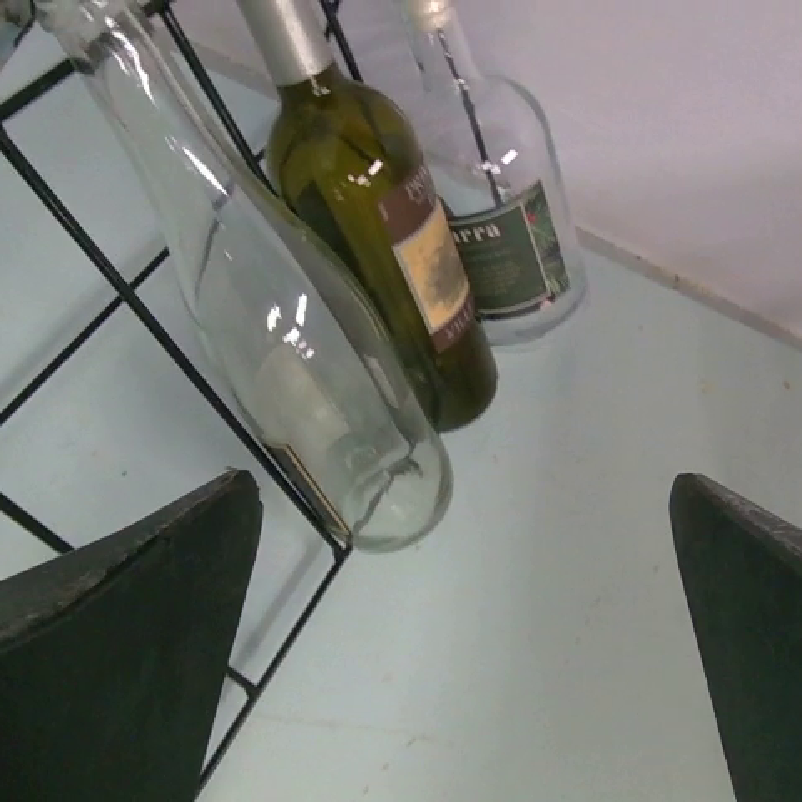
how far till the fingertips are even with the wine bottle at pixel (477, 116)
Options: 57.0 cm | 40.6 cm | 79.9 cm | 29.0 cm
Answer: 29.0 cm
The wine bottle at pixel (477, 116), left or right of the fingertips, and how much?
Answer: Right: 0.7 cm.
